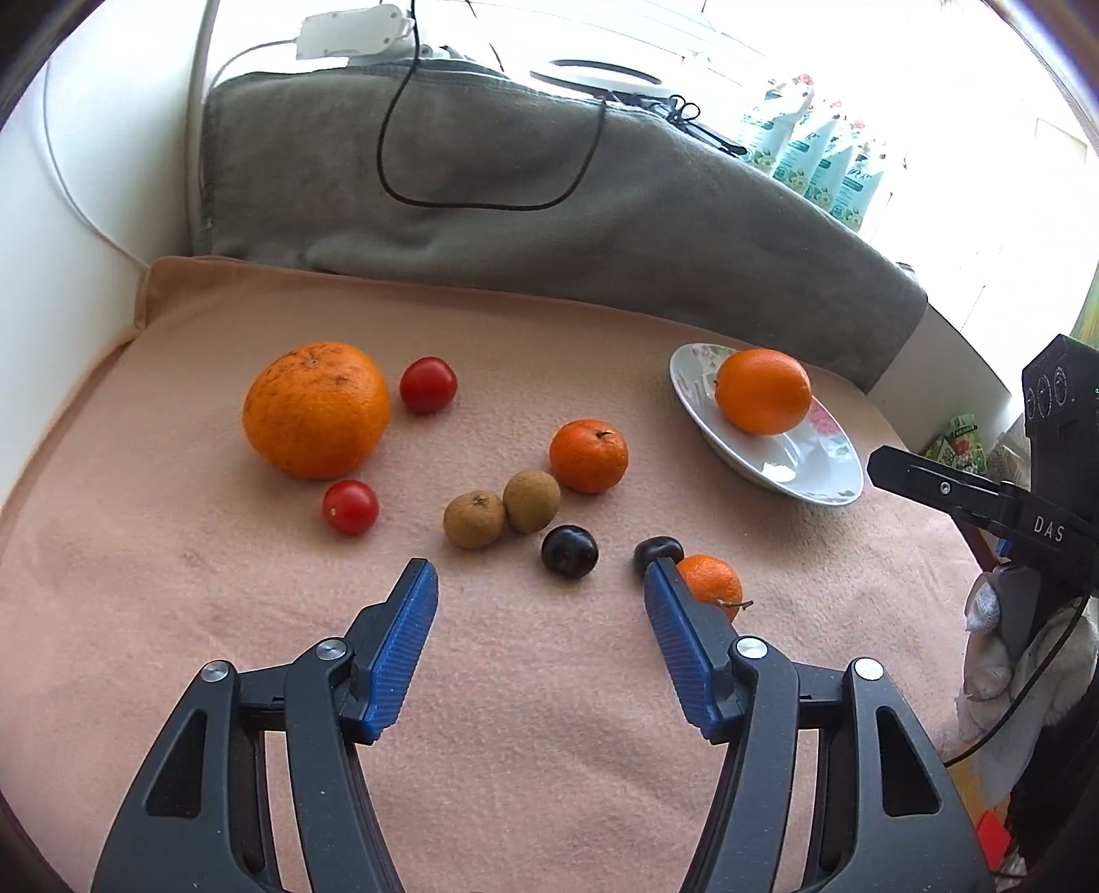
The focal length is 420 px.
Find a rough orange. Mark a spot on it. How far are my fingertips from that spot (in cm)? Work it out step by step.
Where the fingertips would meet: pixel (541, 566), depth ≈ 13.1 cm
Rough orange: pixel (589, 457), depth ≈ 20.5 cm
Ahead = object depth − fingertip depth = 20.5 − 13.1 = 7.4 cm
Right of the fingertips ≈ 2.3 cm
Down from the fingertips ≈ -3.5 cm
Distance = √(ahead² + right² + down²) = √(7.4² + 2.3² + (-3.5)²) = 8.5 cm
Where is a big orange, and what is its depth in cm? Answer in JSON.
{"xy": [314, 417], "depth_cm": 15.8}
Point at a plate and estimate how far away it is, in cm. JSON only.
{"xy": [810, 463], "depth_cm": 28.7}
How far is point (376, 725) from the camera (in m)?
0.063
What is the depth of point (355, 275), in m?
0.302
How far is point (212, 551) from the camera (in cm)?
13.9
